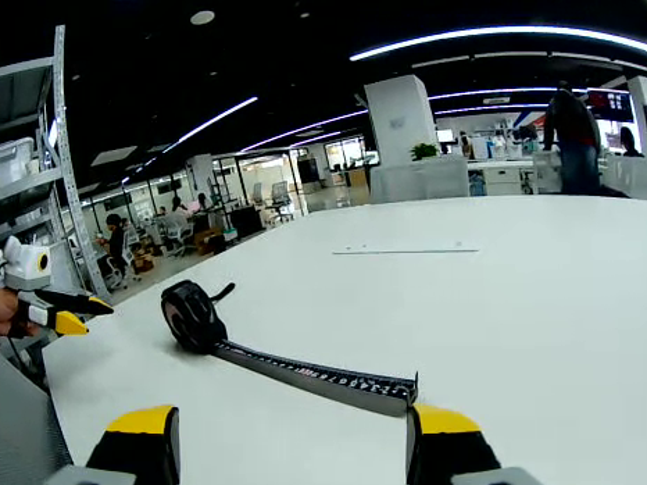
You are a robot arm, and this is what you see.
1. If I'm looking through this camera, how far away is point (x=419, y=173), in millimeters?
approx. 1133 millimeters
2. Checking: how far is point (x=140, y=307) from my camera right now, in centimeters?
approx. 54.1 centimeters
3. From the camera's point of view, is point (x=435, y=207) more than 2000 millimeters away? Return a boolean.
false
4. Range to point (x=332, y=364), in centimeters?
approx. 26.2 centimeters
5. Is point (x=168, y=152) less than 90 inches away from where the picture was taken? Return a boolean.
false
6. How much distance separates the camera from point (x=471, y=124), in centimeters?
approx. 548.5 centimeters
